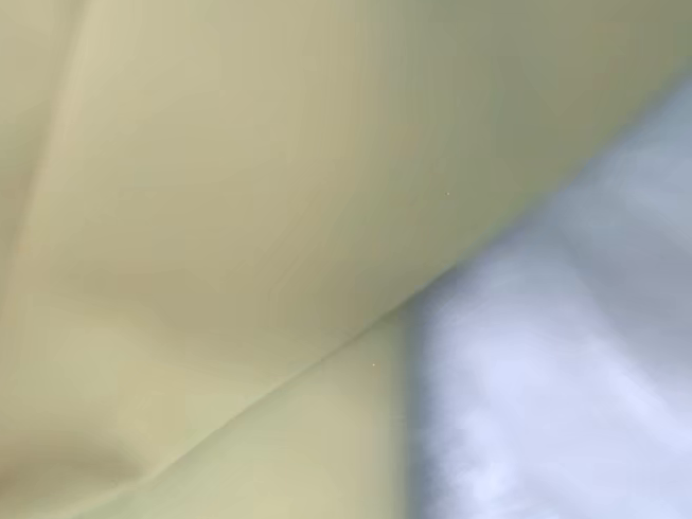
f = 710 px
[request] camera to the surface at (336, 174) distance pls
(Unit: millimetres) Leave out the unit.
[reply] 200
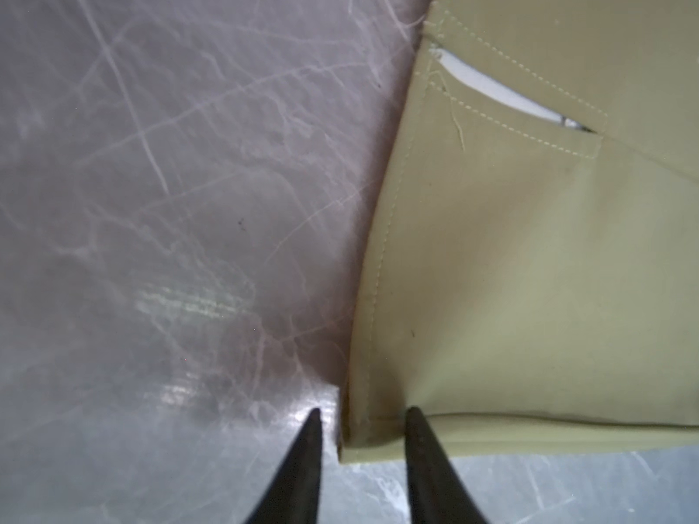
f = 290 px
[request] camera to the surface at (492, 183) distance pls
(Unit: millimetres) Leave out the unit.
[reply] 108
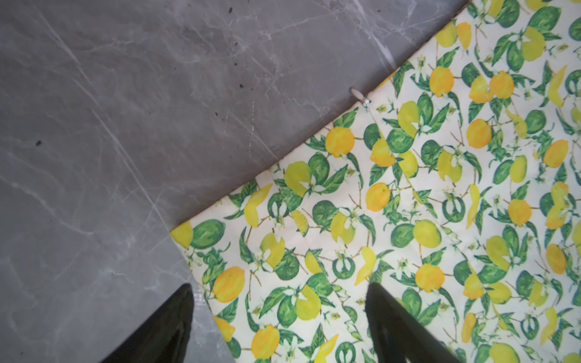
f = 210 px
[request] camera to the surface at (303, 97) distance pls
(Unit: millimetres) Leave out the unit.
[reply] 163
